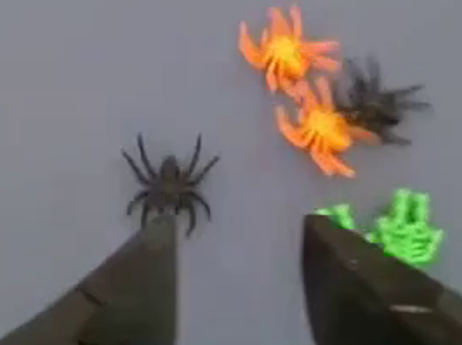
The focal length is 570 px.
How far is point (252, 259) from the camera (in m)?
0.17
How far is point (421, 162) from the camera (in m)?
0.19
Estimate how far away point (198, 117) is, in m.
0.19
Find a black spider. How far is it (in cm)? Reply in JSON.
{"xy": [167, 181], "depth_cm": 18.1}
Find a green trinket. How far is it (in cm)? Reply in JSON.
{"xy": [395, 226], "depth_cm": 16.9}
